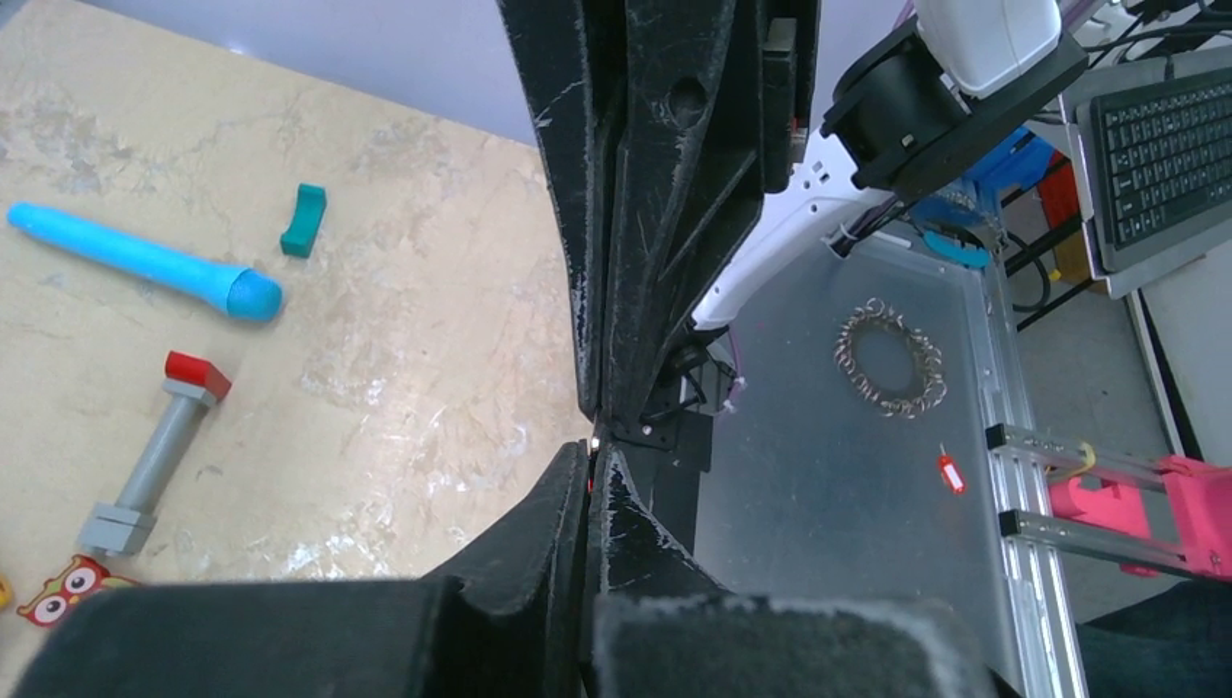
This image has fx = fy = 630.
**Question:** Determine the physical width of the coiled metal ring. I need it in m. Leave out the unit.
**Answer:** 0.158

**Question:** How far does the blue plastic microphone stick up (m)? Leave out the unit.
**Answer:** 0.049

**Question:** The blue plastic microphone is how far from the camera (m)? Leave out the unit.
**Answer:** 0.567

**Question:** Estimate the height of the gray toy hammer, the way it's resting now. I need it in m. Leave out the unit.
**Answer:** 0.059

